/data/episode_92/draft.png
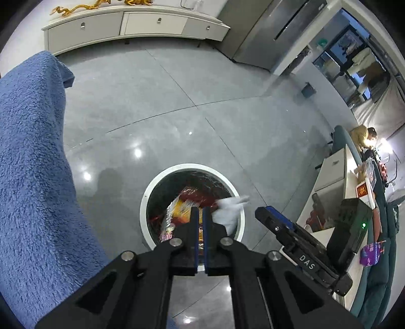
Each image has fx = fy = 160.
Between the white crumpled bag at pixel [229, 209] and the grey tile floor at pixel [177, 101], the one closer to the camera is the white crumpled bag.
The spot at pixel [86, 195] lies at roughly 18.1 in from the camera.
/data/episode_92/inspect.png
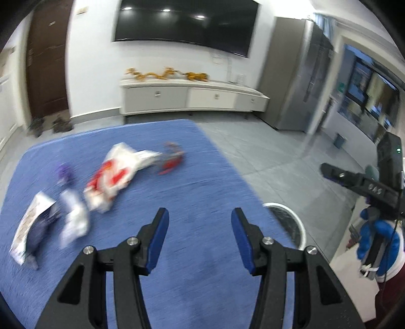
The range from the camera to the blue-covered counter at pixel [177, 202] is 10.3 in.
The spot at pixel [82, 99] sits 44.5 in from the camera.
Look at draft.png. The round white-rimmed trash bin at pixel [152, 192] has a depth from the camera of 12.4 in.
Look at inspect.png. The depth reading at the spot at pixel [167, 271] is 6.8 in.
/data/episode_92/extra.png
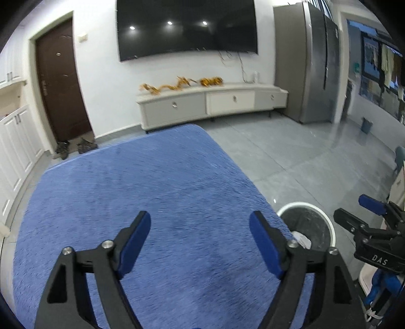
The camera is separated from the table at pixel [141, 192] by 10.9 in.
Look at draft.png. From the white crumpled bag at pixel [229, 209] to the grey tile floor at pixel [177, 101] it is 29.4 in.
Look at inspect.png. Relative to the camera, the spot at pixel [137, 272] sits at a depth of 2.4 in.
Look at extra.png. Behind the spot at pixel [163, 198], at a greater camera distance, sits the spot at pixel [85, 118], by 58.5 in.
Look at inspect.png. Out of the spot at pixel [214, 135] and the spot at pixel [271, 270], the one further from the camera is the spot at pixel [214, 135].
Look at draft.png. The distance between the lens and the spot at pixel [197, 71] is 41.5 in.
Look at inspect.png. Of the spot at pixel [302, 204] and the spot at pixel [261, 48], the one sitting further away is the spot at pixel [261, 48].
